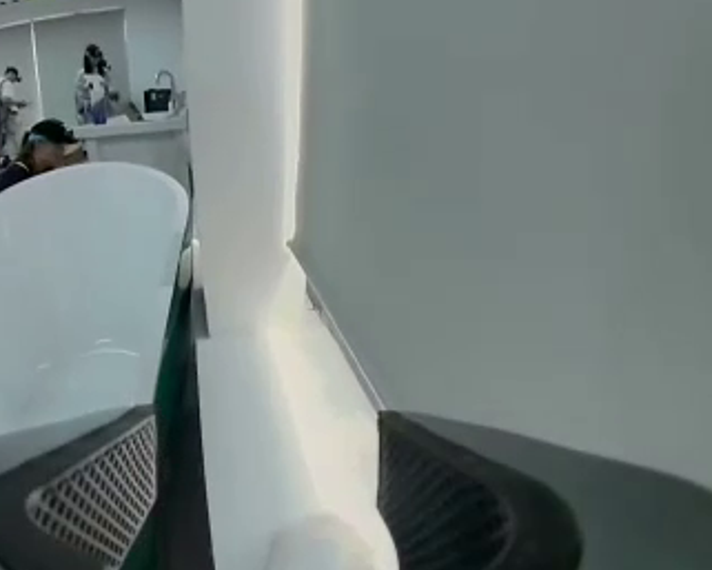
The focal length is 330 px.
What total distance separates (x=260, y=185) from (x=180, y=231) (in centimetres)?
27.1

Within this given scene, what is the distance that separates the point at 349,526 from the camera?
0.397 m

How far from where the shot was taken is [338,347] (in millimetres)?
636

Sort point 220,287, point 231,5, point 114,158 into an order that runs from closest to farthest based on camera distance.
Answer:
point 231,5, point 220,287, point 114,158

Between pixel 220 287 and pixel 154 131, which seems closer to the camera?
pixel 220 287

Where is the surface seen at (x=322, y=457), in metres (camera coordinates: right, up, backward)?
(-0.040, -0.250, -0.467)

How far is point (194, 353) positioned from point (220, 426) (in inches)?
7.09

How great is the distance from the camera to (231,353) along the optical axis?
1.910 ft

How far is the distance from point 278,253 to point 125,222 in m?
0.472

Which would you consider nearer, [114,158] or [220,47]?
[220,47]

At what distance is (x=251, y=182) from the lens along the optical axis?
50.4cm

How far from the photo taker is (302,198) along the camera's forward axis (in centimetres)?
52.6

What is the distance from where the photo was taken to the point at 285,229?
570 mm

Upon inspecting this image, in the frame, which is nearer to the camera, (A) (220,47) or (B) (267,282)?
(A) (220,47)

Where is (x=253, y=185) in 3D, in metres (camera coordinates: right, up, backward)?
(-0.162, 0.161, -0.508)

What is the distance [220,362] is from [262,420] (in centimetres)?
13.8

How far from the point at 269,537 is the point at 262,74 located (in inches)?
25.06

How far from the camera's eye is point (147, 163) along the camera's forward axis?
3.871 ft

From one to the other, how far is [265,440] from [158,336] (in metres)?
0.226

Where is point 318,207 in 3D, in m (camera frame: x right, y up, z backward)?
(-0.053, 0.113, -0.483)

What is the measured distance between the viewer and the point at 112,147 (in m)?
1.076

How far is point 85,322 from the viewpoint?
65.5 cm

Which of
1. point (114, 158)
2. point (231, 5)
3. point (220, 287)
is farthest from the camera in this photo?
point (114, 158)
